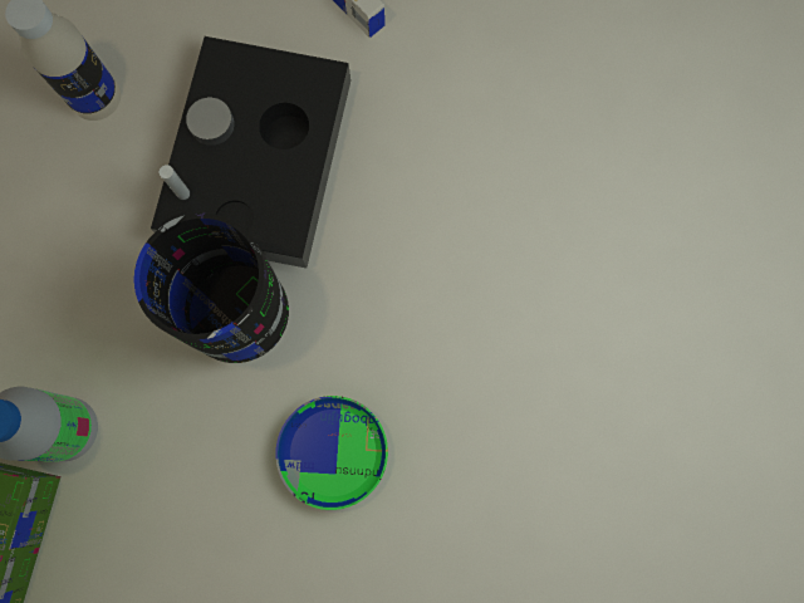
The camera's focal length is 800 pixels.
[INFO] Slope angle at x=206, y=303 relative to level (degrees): 0
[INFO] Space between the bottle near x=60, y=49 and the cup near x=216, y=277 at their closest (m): 0.176
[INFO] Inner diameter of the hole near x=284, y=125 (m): 0.044
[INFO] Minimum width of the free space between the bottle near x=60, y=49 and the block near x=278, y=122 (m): 0.072
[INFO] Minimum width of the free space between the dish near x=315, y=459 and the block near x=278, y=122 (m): 0.116
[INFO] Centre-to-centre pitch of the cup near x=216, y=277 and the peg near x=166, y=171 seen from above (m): 0.106
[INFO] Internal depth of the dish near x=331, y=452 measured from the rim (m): 0.013
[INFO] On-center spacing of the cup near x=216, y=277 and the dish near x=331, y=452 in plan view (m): 0.148
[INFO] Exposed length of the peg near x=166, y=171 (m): 0.051
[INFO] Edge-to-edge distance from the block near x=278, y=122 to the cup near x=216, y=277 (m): 0.005
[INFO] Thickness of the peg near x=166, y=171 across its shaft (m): 0.011
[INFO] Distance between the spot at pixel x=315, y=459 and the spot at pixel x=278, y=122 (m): 0.303
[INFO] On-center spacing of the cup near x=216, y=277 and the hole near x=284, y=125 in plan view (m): 0.164
